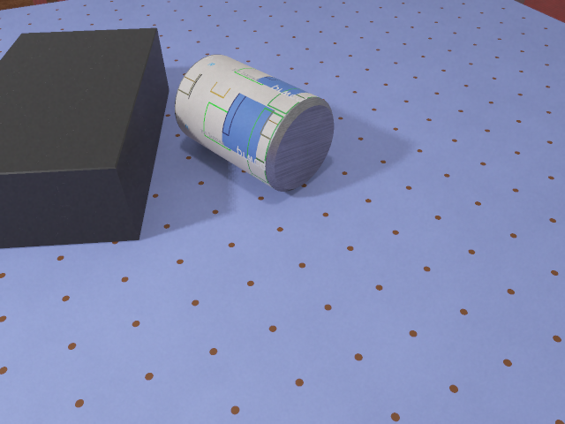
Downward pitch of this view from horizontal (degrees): 43
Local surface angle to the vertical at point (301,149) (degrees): 0
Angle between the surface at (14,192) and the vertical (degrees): 0
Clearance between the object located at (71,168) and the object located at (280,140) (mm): 22
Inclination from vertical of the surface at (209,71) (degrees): 73
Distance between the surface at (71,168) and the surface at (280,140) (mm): 131
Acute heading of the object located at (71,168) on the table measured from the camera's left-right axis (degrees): 86
